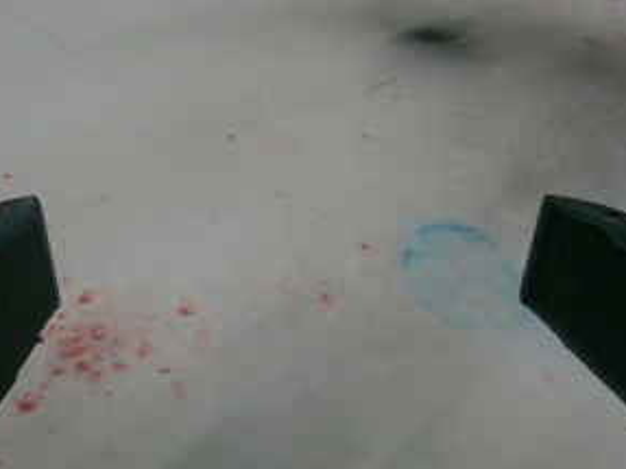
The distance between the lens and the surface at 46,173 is 18.4 cm.
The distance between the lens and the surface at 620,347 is 7.3 cm.
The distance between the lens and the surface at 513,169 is 22.1 cm.
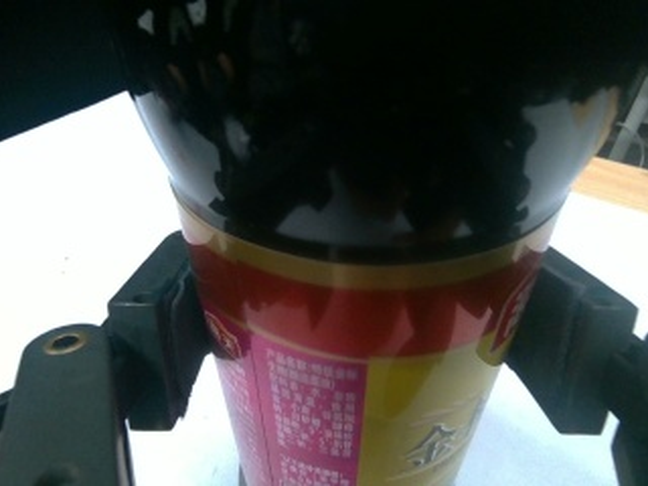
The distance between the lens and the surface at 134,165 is 32.9 cm.
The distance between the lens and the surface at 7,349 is 20.2 cm.
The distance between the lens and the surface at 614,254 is 24.5 cm.
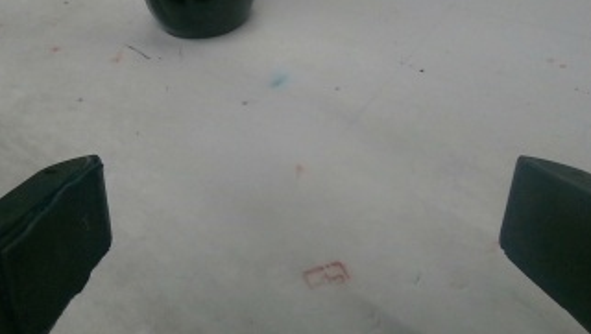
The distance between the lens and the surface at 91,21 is 24.8 cm.
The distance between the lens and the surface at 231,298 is 12.7 cm.
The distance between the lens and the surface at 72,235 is 7.0 cm.
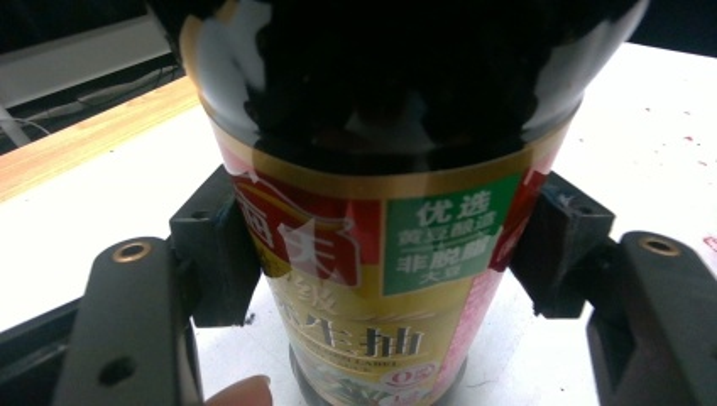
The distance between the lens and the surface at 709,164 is 23.4 cm.
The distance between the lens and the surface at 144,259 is 6.5 cm.
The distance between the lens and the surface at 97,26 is 135.4 cm.
